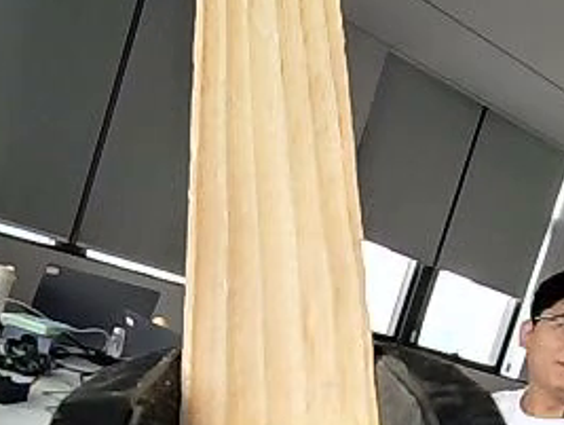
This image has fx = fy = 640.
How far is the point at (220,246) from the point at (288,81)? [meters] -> Around 0.036 m.
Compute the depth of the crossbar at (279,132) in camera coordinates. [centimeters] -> 11.9 cm from the camera.
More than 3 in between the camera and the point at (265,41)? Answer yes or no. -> Yes.
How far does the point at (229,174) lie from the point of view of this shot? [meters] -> About 0.114 m.
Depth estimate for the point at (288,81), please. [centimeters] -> Approximately 12.5 cm.
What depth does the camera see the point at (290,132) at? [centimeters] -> 11.9 cm, roughly.
